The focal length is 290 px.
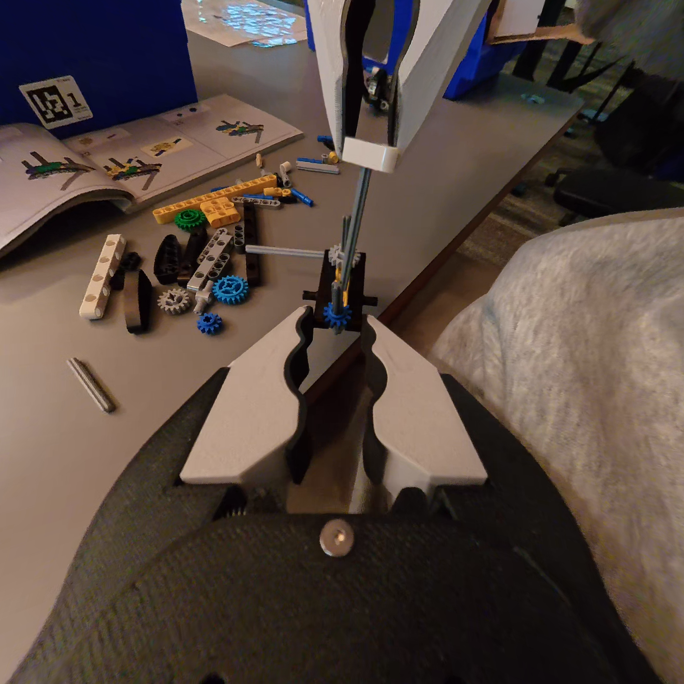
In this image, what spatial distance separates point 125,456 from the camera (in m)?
0.132

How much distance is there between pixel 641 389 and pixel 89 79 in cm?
43.0

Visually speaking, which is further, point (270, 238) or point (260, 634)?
point (270, 238)

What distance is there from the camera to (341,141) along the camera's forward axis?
11.4cm

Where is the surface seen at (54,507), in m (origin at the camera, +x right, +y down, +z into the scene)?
(-0.120, 0.069, 0.120)

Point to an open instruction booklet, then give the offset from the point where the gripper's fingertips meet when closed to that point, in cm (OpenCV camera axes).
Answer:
[148,148], offset (-17.8, -16.4, 11.2)

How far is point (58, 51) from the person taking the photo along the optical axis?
22.6 cm

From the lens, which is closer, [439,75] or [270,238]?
[439,75]

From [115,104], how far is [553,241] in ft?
1.268

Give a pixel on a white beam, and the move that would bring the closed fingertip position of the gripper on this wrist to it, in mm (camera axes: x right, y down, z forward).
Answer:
(102, 275), offset (-149, -27, 25)

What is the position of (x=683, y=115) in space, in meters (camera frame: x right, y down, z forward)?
(1.265, -0.840, 1.063)

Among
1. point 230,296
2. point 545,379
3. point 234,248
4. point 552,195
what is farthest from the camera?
point 552,195

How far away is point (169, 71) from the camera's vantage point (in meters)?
0.289

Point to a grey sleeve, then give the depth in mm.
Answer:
[555, 351], 91 mm

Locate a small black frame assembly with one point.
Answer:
(342, 292)

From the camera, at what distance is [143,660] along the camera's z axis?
3.8 centimetres

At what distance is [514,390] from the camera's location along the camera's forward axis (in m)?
0.093

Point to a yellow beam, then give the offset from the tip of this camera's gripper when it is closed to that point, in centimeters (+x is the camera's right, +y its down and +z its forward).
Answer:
(214, 198), offset (-10.2, -10.1, 7.7)

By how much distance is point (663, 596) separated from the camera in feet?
0.203

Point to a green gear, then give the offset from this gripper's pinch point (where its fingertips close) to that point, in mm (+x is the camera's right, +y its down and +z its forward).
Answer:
[190, 219], offset (-113, -77, 60)

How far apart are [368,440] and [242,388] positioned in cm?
4.2

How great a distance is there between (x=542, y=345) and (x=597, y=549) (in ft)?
0.179

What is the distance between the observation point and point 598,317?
4.02 inches
